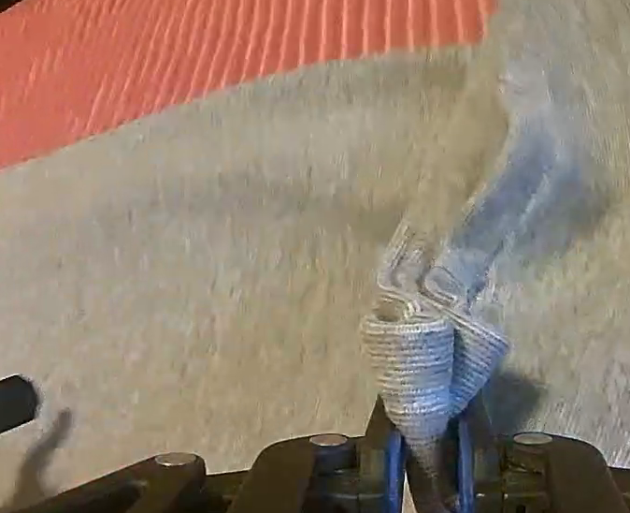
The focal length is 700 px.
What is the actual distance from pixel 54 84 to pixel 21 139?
0.185 ft

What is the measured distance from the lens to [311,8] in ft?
1.30

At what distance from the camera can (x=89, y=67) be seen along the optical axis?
492mm

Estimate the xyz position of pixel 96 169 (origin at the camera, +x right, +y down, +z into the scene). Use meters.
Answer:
(-0.109, -0.042, 0.332)

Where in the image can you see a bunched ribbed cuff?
(426, 359)

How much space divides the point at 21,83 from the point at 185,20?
180 mm

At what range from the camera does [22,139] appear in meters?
0.47

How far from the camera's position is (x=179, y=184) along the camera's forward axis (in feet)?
0.99

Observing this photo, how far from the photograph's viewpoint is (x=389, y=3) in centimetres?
36.3

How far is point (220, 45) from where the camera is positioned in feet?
1.37

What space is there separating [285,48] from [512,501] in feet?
1.08

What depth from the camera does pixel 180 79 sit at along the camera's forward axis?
409 millimetres

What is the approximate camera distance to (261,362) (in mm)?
242

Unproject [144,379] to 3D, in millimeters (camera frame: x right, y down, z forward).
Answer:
(-67, 47, 265)
